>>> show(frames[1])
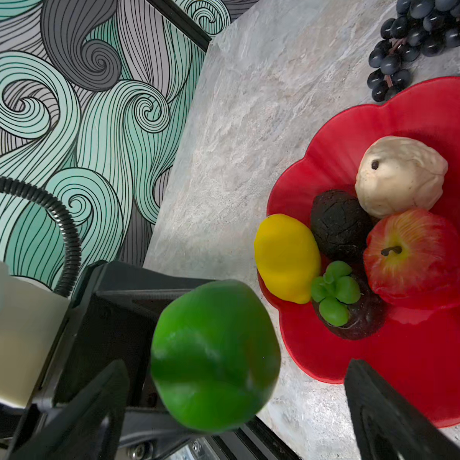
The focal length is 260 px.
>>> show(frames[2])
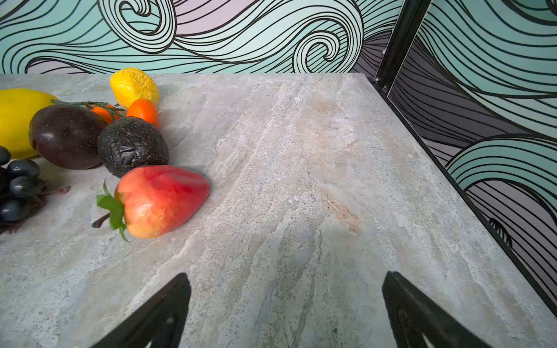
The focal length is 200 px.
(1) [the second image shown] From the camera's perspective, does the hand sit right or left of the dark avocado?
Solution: Right.
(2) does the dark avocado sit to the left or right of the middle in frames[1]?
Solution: Right.
